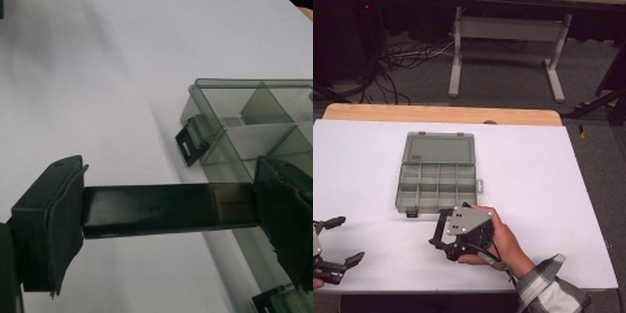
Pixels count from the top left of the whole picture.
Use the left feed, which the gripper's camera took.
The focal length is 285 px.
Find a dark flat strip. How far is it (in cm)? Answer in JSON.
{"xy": [163, 209], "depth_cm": 8.5}
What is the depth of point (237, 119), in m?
0.257
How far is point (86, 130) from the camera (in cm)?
21.1
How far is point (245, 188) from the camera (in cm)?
9.0
